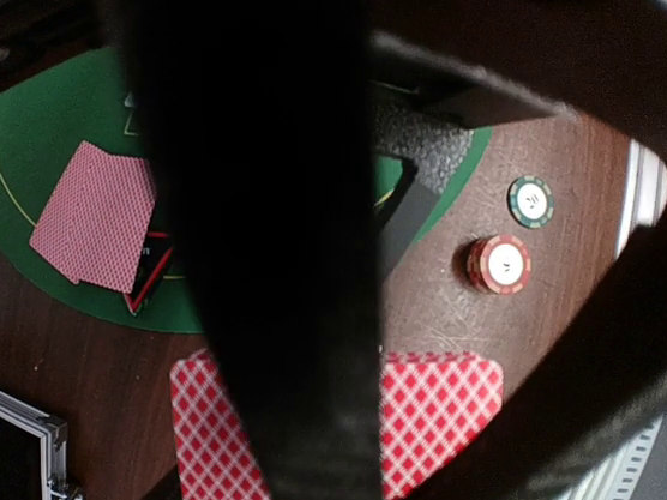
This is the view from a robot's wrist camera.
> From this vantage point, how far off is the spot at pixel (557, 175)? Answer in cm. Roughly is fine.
Roughly 28 cm from the viewpoint.
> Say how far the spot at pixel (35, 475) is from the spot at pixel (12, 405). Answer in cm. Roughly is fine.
It comes to 5 cm.
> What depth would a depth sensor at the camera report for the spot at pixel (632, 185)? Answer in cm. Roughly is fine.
About 29 cm.
